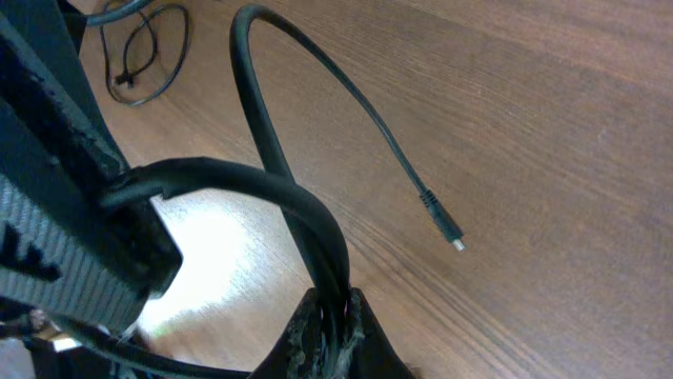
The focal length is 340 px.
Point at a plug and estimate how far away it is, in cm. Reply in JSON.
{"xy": [443, 219], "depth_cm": 34.4}
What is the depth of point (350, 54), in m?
0.420
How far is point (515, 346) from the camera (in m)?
0.300
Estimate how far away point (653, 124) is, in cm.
28.1
